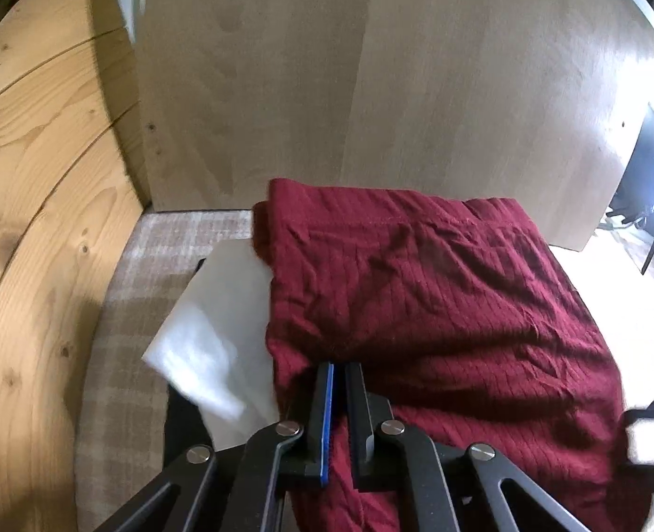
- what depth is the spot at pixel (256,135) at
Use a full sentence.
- Along the camera's viewing axis, the spot at pixel (256,135) is 22.5 centimetres out.
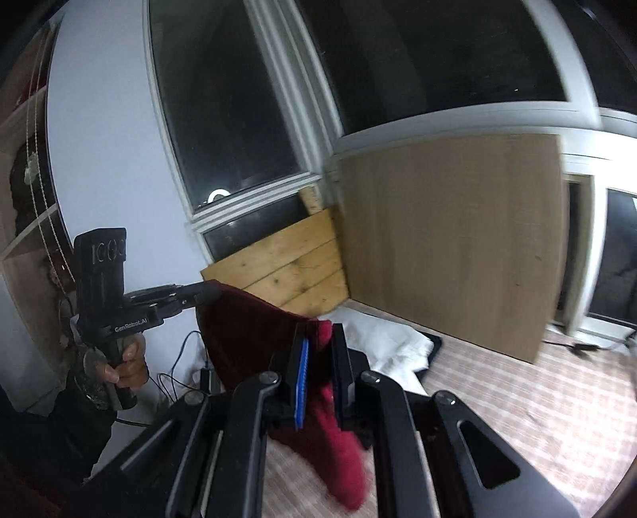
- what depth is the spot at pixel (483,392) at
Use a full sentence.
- Along the camera's viewing axis, the spot at pixel (483,392) is 33.0 centimetres out.
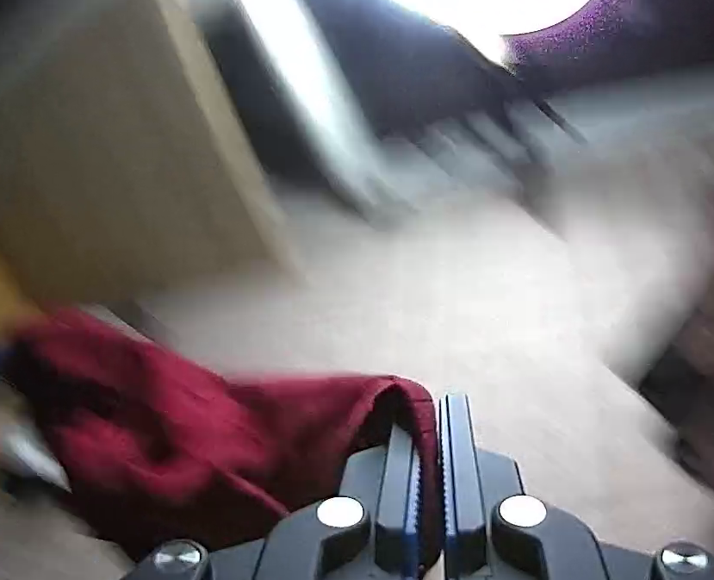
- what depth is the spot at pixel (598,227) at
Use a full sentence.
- Along the camera's viewing axis, the spot at pixel (598,227) is 48.3 centimetres out.
